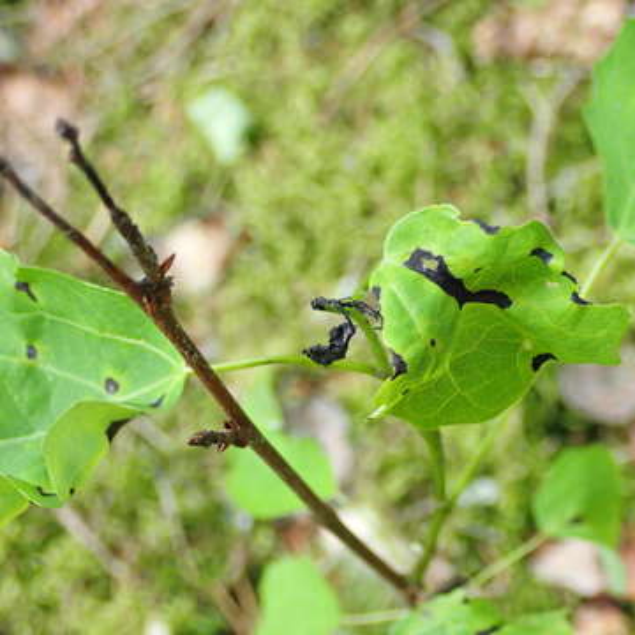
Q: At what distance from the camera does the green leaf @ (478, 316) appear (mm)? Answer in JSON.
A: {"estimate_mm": 268}
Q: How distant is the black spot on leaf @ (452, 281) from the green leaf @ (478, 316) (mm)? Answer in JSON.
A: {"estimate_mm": 11}
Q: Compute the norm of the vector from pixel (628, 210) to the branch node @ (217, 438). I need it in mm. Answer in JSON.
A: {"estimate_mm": 140}
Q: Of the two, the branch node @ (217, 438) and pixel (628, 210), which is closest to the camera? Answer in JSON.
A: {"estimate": "branch node @ (217, 438)"}
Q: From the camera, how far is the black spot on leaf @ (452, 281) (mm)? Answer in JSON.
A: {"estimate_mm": 262}
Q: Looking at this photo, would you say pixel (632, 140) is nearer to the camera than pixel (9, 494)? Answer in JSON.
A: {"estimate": false}
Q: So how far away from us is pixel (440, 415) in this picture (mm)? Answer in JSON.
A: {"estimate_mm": 278}
